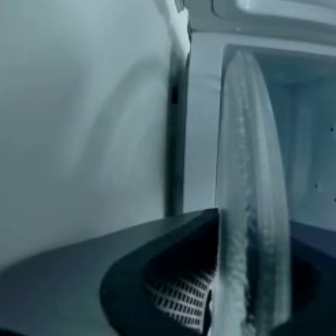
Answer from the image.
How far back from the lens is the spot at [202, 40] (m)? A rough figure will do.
0.15 m

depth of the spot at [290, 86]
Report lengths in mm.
337 mm

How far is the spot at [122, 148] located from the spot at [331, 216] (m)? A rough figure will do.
0.32 m

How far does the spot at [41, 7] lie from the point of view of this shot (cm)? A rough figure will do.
4 cm

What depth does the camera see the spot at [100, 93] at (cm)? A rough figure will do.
10 cm

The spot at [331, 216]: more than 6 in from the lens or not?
Yes

